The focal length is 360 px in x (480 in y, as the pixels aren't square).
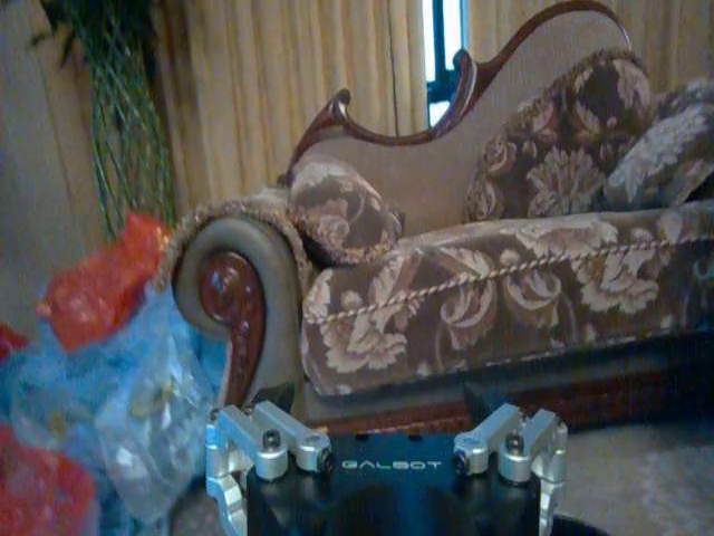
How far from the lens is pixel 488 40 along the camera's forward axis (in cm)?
222.5

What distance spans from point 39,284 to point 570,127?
2622mm

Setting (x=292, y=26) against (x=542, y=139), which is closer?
(x=542, y=139)

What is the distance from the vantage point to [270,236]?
0.893m

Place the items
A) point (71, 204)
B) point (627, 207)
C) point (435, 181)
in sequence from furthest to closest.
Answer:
point (71, 204) → point (435, 181) → point (627, 207)

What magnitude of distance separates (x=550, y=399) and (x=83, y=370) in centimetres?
133.1

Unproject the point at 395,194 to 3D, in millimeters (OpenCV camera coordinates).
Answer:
(152, -267, 1673)

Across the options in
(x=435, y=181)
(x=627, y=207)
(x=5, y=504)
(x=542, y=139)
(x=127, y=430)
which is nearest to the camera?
(x=5, y=504)

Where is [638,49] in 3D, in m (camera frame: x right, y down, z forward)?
(1.814, -1.095, 2.371)

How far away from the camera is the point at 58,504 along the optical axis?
75.6 cm

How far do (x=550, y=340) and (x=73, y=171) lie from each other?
258.2cm

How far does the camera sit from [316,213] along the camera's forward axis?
95.4 cm

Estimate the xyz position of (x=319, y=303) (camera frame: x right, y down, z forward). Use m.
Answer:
(-0.103, 0.056, 0.875)

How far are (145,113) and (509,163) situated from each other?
162.1cm

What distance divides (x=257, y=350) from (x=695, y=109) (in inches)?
59.70

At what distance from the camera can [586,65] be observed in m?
1.481

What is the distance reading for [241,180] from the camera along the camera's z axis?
240.1 cm

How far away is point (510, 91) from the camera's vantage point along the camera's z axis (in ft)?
5.595

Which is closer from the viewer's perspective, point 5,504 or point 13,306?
point 5,504

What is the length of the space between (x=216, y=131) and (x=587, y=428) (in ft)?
7.422

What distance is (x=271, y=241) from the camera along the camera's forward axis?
0.893m

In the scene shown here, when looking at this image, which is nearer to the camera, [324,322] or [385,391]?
[324,322]

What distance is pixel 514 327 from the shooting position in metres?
0.847
